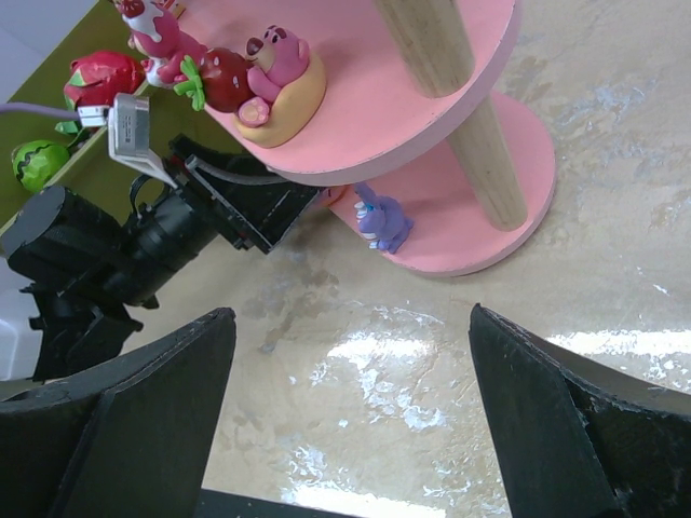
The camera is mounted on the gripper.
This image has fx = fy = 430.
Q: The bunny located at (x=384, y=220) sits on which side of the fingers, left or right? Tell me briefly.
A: I'd say right.
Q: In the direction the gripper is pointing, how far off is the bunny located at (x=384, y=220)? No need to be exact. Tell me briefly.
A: About 14 cm, forward only.
